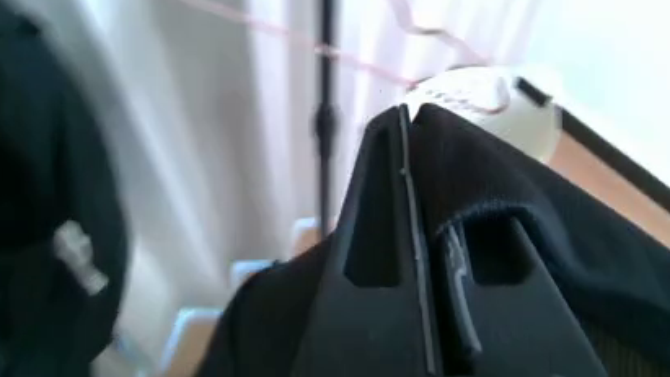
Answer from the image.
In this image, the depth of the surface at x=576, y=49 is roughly 148 cm.
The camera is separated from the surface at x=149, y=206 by 89 cm.
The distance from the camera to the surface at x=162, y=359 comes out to 132 cm.
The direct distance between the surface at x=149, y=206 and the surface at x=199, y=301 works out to 49 cm.
